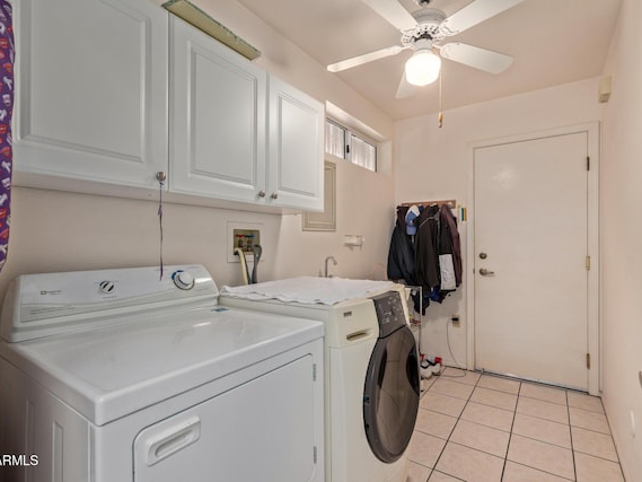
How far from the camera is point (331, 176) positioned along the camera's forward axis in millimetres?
2670

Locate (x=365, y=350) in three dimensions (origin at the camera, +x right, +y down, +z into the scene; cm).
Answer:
(18, 44, 133)

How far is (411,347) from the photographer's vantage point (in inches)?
65.5

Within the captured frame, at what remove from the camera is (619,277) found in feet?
6.36

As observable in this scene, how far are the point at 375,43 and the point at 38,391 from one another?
2.45 m

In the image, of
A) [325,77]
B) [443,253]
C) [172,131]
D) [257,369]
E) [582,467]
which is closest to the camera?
[257,369]

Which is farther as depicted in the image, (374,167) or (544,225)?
(374,167)

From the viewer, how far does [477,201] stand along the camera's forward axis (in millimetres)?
3230

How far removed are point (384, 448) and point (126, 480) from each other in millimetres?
1089

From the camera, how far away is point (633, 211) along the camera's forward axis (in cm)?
157

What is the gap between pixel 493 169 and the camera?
10.4 feet

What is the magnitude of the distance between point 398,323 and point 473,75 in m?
2.17

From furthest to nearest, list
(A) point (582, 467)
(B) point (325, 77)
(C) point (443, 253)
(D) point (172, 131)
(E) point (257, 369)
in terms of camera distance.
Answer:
(C) point (443, 253)
(B) point (325, 77)
(A) point (582, 467)
(D) point (172, 131)
(E) point (257, 369)

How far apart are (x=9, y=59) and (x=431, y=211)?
10.2 feet

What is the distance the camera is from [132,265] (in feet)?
4.48

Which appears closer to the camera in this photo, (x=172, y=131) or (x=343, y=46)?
(x=172, y=131)

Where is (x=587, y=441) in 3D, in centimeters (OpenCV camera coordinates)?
(165, 125, 209)

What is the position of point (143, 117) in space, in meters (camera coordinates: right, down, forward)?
(-0.59, -0.41, 1.12)

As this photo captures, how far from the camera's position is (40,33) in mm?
880

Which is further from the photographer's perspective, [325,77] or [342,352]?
[325,77]

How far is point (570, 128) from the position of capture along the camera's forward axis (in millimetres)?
2813

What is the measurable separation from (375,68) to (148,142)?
2.02 m

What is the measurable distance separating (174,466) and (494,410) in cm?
250
